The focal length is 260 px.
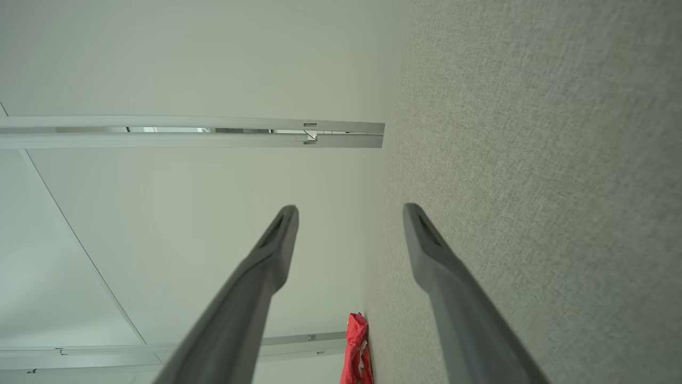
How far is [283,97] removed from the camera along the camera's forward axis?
68.1 centimetres

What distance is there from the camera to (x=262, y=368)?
1090 mm

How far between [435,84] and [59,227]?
42.82 inches

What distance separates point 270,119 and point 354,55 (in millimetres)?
270

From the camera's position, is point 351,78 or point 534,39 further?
point 351,78

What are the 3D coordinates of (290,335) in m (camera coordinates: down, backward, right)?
(0.673, -1.217, -0.231)

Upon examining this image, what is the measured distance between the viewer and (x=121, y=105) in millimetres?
648

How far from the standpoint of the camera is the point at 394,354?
0.36 meters

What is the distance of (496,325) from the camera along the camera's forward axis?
5.9 centimetres

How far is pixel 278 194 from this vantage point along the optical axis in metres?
0.82

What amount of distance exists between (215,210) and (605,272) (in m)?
0.87

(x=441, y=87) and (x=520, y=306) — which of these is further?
(x=441, y=87)

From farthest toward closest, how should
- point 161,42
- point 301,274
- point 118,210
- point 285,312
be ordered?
point 285,312
point 301,274
point 118,210
point 161,42

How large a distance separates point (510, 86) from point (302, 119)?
0.61m

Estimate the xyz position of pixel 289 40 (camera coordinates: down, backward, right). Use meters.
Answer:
(-0.357, -0.614, -0.118)

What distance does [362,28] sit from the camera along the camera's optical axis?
61.4cm

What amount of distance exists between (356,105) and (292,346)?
1.08m

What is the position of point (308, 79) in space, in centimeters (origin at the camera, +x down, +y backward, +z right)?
(-28.3, -66.3, -8.0)

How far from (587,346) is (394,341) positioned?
0.28 metres

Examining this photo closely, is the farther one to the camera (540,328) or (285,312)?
(285,312)

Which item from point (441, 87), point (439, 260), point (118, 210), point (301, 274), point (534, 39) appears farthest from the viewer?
point (301, 274)

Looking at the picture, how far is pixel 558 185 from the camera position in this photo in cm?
13.0

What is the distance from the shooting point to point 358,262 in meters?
1.02
